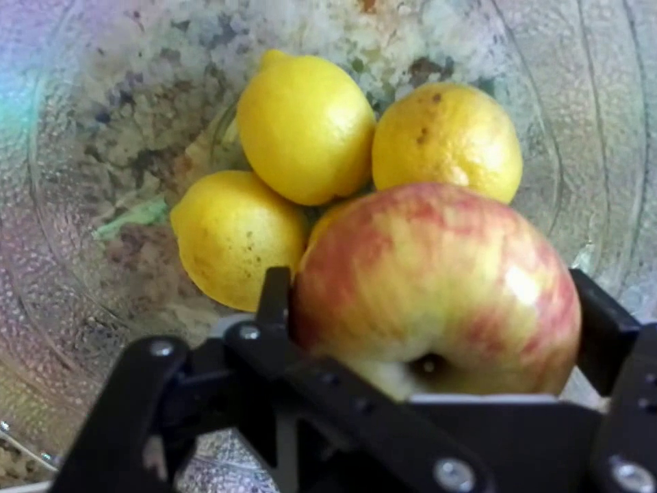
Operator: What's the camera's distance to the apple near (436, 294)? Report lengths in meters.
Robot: About 0.118 m.
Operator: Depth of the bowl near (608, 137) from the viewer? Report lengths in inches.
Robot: About 7.3 in.
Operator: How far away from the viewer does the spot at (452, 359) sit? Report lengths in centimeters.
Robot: About 12.7 cm.
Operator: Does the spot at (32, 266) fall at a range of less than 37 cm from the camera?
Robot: Yes.
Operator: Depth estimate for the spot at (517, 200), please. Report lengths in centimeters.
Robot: About 25.0 cm.
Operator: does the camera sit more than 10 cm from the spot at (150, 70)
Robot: Yes.
